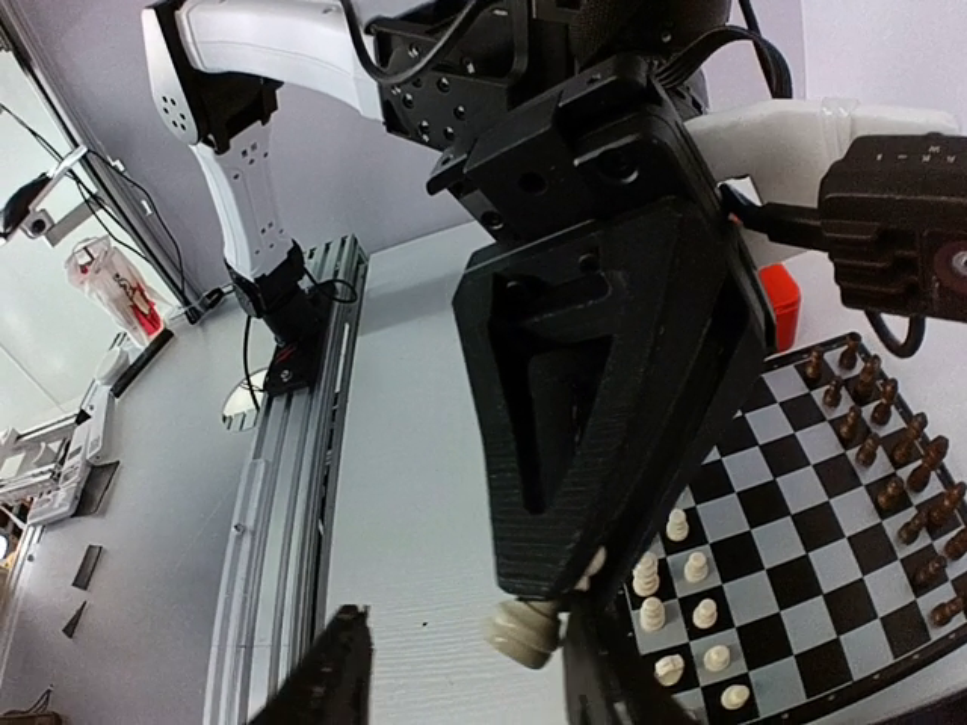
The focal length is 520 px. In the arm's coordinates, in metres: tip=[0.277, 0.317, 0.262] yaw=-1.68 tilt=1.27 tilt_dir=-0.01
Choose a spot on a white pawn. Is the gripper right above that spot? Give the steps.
White pawn: at (653, 610)
Spot straight below the gripper: (592, 723)
Error right in the image ≈ 0.048 m
Error up in the image ≈ 0.065 m
Image right, in the arm's axes = (cos(yaw), sin(yaw)) = (cos(-1.68), sin(-1.68)) = (-0.109, -0.994)
Image up, in the arm's axes = (-sin(yaw), cos(yaw)) = (0.994, -0.109)
Move = error right × image right + error up × image up = 0.048 × (-0.109, -0.994) + 0.065 × (0.994, -0.109) = (0.059, -0.055) m
Goal = tip + move = (0.277, 0.317) + (0.059, -0.055) = (0.336, 0.262) m
Distance to move = √(0.059² + (-0.055)²) = 0.081 m
Lined up (within 0.02 m)? 0.081 ≥ 0.02, so no
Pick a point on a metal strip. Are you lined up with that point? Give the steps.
Metal strip: at (274, 589)
Spot straight below the gripper: (592, 723)
Error right in the image ≈ -0.261 m
Error up in the image ≈ 0.120 m
Image right, in the arm's axes = (cos(yaw), sin(yaw)) = (cos(-1.68), sin(-1.68)) = (-0.109, -0.994)
Image up, in the arm's axes = (-sin(yaw), cos(yaw)) = (0.994, -0.109)
Move = error right × image right + error up × image up = -0.261 × (-0.109, -0.994) + 0.120 × (0.994, -0.109) = (0.148, 0.246) m
Goal = tip + move = (0.277, 0.317) + (0.148, 0.246) = (0.425, 0.563) m
Distance to move = √(0.148² + 0.246²) = 0.287 m
Lined up (within 0.02 m)? 0.287 ≥ 0.02, so no
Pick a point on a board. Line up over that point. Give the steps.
Board: at (824, 615)
Spot straight below the gripper: (592, 723)
Error right in the image ≈ 0.160 m
Error up in the image ≈ 0.034 m
Image right, in the arm's axes = (cos(yaw), sin(yaw)) = (cos(-1.68), sin(-1.68)) = (-0.109, -0.994)
Image up, in the arm's axes = (-sin(yaw), cos(yaw)) = (0.994, -0.109)
Move = error right × image right + error up × image up = 0.160 × (-0.109, -0.994) + 0.034 × (0.994, -0.109) = (0.016, -0.163) m
Goal = tip + move = (0.277, 0.317) + (0.016, -0.163) = (0.293, 0.154) m
Distance to move = √(0.016² + (-0.163)²) = 0.164 m
Lined up before the move (within 0.02 m)? 0.164 ≥ 0.02, so no
